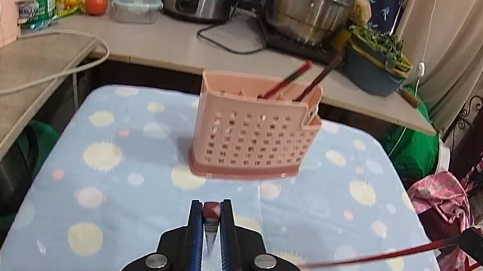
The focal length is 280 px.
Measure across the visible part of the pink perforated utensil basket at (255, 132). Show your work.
True size ≈ 15.9 cm
Opposite edges: (250, 179), (262, 76)
Size in pixels = √((262 − 250)² + (179 − 76)²) = 104 px
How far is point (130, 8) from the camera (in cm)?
69.6
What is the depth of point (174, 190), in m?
0.382
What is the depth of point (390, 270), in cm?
32.0
